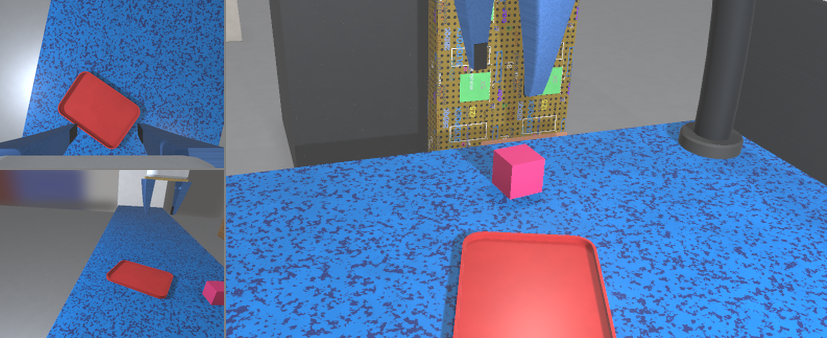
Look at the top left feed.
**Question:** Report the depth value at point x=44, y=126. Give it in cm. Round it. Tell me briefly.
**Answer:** Along the camera's viewing axis, point x=44, y=126 is 35 centimetres out.

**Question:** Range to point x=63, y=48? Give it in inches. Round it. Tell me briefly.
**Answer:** In camera coordinates, point x=63, y=48 has a depth of 14 inches.

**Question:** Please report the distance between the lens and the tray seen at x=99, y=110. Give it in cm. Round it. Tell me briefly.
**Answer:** Relative to the camera, the tray seen at x=99, y=110 sits at a depth of 34 centimetres.

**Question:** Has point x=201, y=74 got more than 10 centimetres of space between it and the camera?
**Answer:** yep

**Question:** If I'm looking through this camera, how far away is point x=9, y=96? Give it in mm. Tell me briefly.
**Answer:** Along the camera's viewing axis, point x=9, y=96 is 1044 millimetres out.

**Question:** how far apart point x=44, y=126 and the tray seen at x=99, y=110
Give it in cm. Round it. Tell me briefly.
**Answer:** Between point x=44, y=126 and the tray seen at x=99, y=110, the distance is 16 centimetres.

